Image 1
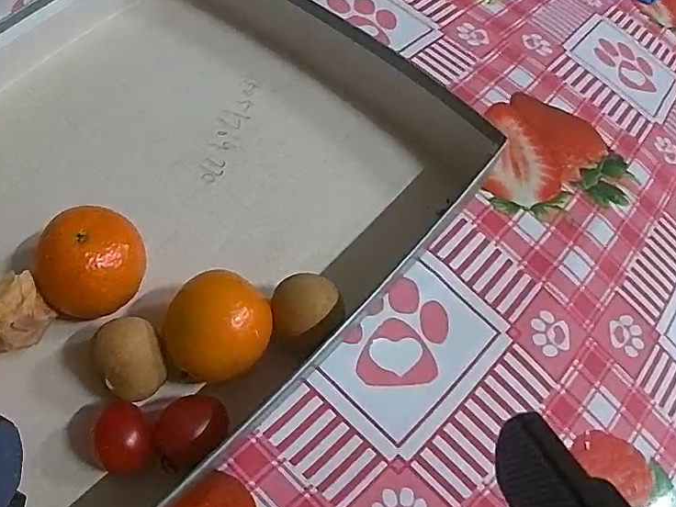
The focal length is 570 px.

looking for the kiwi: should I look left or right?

Left.

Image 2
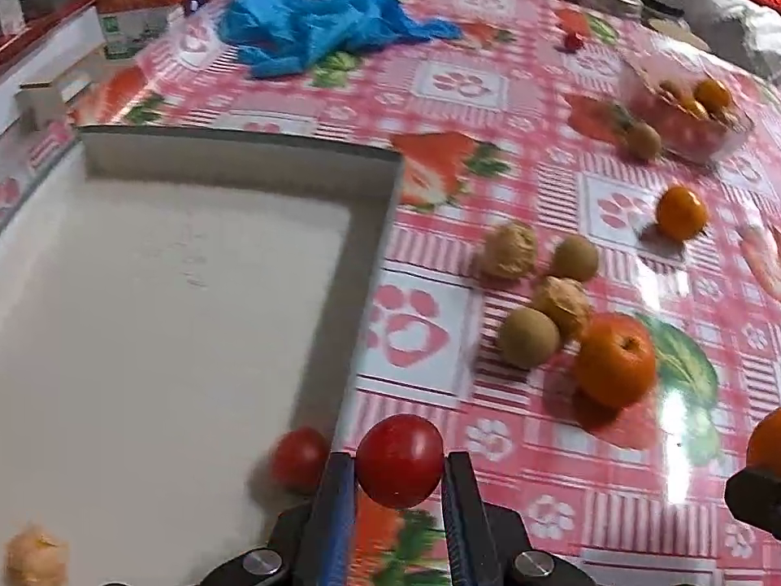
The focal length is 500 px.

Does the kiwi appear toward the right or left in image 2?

Right.

